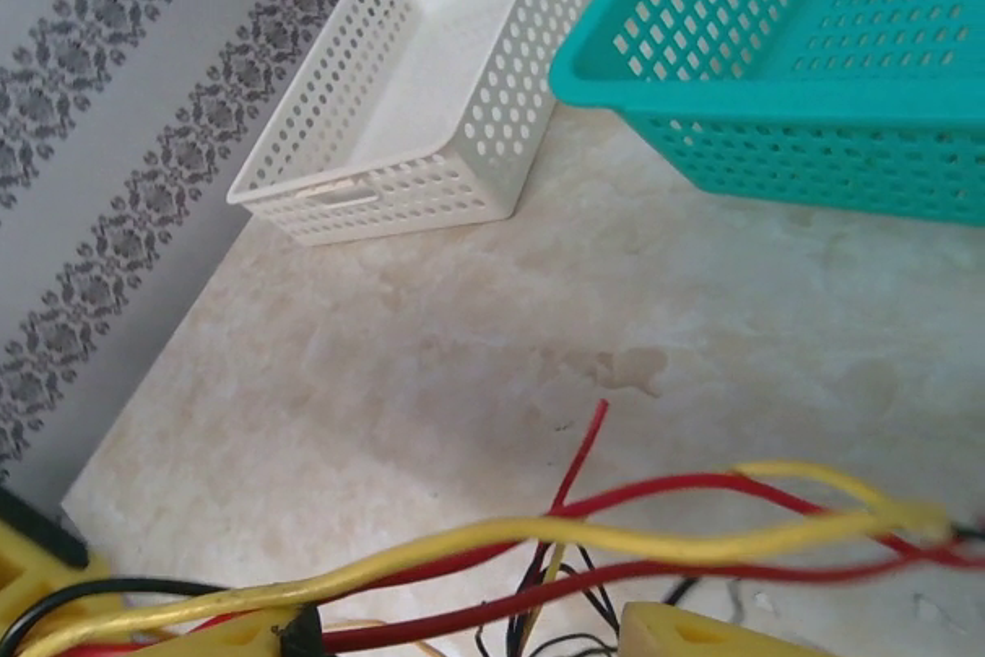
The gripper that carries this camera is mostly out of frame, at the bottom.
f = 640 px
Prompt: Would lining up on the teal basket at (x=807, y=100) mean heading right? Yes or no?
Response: Yes.

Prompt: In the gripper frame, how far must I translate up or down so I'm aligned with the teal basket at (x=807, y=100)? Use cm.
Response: Up: 6.8 cm.

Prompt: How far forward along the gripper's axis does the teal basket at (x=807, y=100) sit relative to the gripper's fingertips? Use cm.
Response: 16.3 cm.

